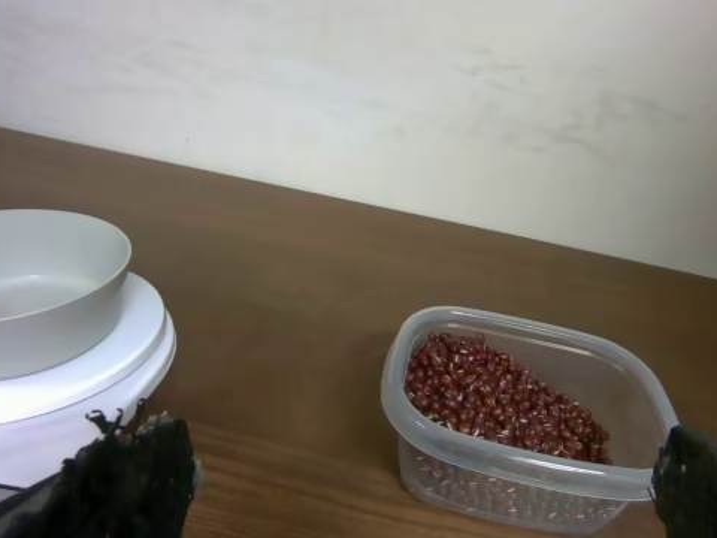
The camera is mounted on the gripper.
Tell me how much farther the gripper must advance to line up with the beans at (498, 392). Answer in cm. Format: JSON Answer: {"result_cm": 15.2}
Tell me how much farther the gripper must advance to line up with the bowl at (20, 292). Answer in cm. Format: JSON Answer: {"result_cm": 19.4}
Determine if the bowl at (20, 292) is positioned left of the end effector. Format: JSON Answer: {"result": true}
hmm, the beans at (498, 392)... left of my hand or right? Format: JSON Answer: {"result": "right"}
